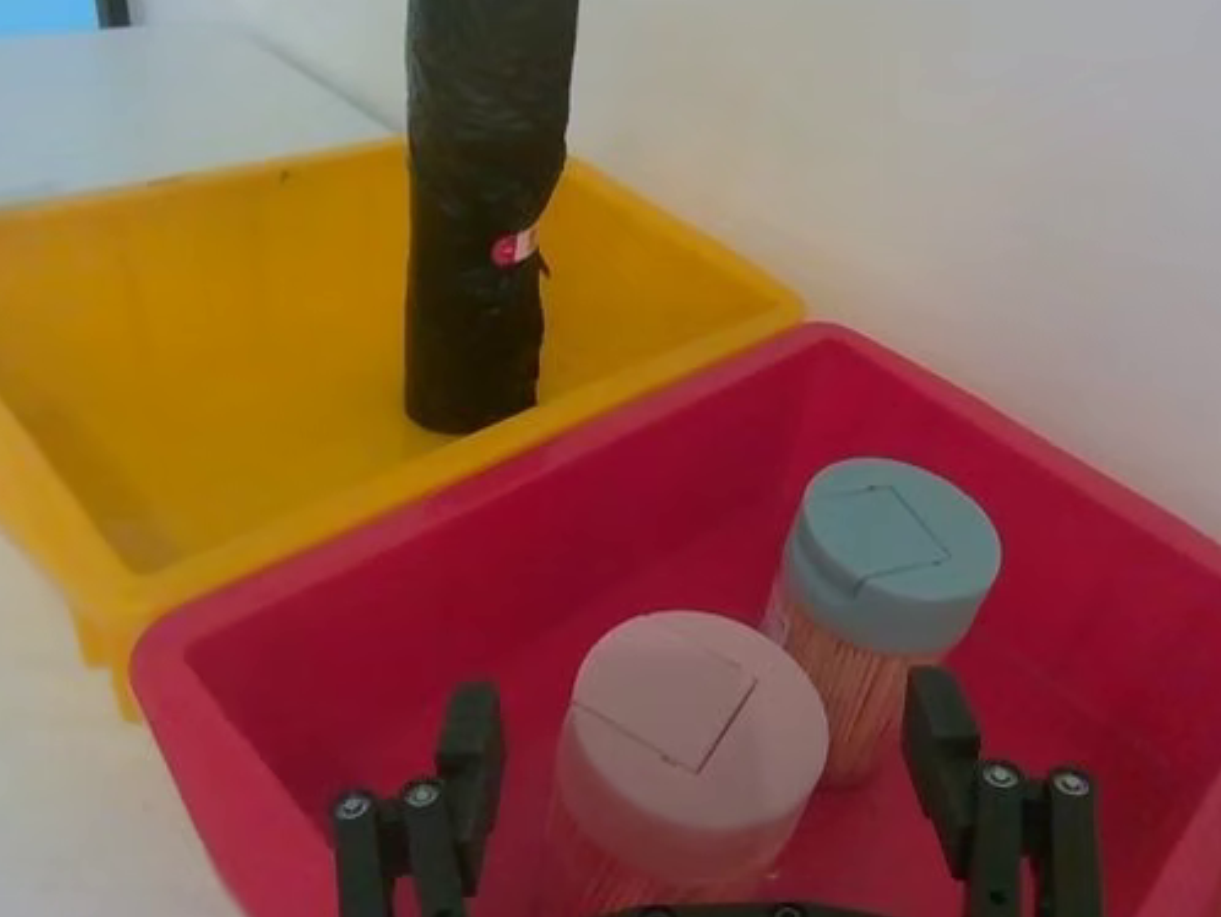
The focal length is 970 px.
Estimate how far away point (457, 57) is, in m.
0.264
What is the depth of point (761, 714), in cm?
18.3
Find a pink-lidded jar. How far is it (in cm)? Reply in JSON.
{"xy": [687, 734], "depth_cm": 17.7}
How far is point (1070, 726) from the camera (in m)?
0.299
